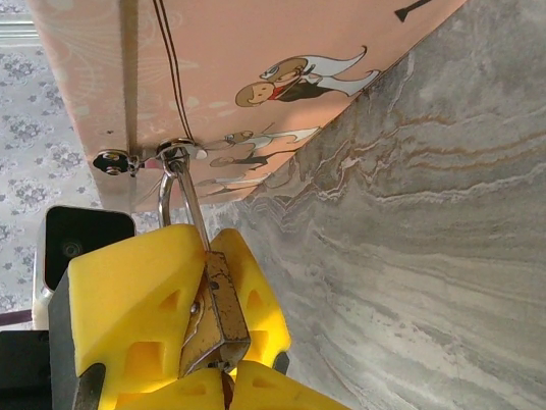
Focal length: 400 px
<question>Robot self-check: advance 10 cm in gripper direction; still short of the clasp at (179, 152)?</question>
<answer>No.</answer>
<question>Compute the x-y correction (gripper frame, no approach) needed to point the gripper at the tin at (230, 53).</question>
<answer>0.1 cm to the right; 7.1 cm up.</answer>
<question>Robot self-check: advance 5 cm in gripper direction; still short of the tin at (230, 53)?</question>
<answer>No.</answer>
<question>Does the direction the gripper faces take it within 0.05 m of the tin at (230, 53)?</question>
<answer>No.</answer>
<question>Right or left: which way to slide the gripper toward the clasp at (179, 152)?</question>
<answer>Left.</answer>
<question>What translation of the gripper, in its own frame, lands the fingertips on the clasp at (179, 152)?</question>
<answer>1.4 cm to the left; 4.2 cm up; 5.9 cm forward.</answer>
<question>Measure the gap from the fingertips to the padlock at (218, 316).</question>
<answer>Approx. 1.8 cm.</answer>
